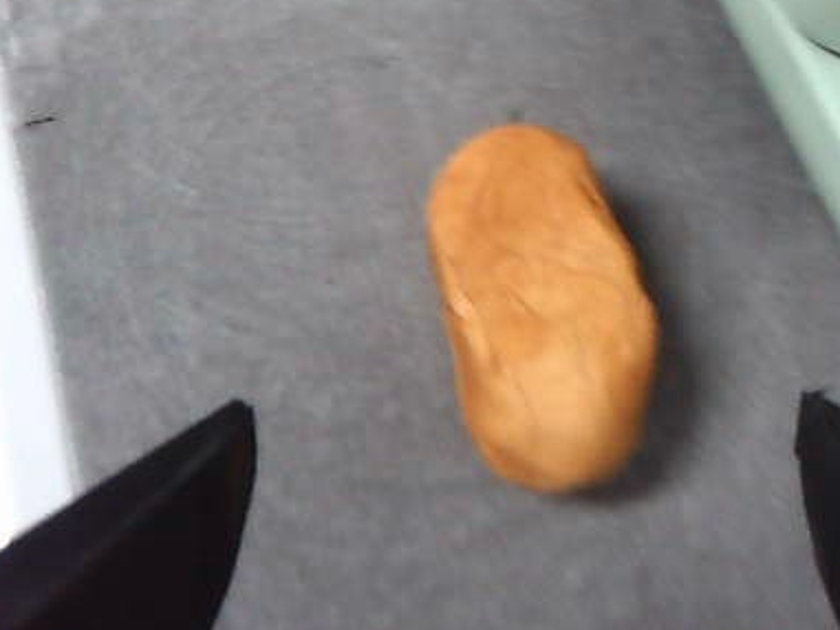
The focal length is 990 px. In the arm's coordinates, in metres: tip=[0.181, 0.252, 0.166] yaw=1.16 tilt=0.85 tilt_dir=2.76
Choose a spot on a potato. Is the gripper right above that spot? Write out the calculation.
Potato: pixel (547, 311)
Spot straight below the gripper: (539, 575)
Error right in the picture ≈ 0.001 m
Error up in the picture ≈ 0.052 m
Picture right, in the arm's axes = (cos(yaw), sin(yaw)) = (cos(1.16), sin(1.16)) = (0.399, 0.917)
Picture up, in the arm's axes = (-sin(yaw), cos(yaw)) = (-0.917, 0.399)
Move = error right * picture right + error up * picture up = 0.001 * (0.399, 0.917) + 0.052 * (-0.917, 0.399) = (-0.047, 0.022) m
New position = tip + move = (0.181, 0.252) + (-0.047, 0.022) = (0.134, 0.274) m
Distance to move = sqrt((-0.047)^2 + 0.022^2) = 0.052 m
Lined up (within 0.02 m)? 0.052 >= 0.02, so no
